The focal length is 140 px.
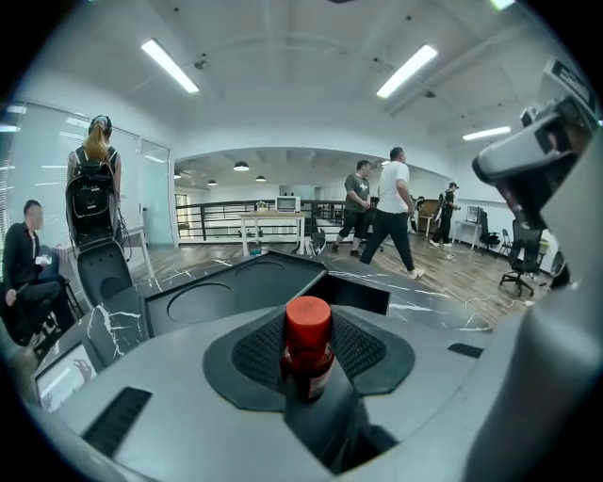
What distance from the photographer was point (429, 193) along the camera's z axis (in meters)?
4.263

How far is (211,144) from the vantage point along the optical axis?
8.017 feet

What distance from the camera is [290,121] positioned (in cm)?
253.5

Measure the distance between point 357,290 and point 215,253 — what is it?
2900 mm

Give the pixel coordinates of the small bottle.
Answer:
(309, 340)

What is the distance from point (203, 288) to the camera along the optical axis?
167mm

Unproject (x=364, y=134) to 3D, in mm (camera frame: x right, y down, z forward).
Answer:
(1381, -2482, 2750)

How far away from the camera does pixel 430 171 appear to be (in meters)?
3.202

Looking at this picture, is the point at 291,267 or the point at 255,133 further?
the point at 255,133

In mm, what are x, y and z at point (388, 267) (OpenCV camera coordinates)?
(1318, 447, 2043)

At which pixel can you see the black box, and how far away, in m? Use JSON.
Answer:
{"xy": [226, 294], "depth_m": 0.165}

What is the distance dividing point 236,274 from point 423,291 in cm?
39.6

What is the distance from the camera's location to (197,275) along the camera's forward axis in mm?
328

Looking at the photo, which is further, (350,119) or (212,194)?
(212,194)

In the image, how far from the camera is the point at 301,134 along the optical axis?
2637 mm

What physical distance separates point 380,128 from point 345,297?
13.730 ft

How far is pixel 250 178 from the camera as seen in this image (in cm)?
450.4

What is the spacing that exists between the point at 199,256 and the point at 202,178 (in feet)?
11.351

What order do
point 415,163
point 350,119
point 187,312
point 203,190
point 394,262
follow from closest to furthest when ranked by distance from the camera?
point 187,312, point 394,262, point 350,119, point 415,163, point 203,190
